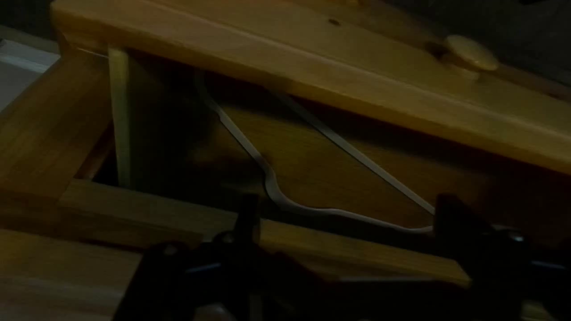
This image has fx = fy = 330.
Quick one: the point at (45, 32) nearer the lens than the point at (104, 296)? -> no
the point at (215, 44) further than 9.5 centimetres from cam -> yes
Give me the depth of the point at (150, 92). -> 25.4 centimetres
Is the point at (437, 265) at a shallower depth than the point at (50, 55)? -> yes
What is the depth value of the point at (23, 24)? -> 82.1 centimetres
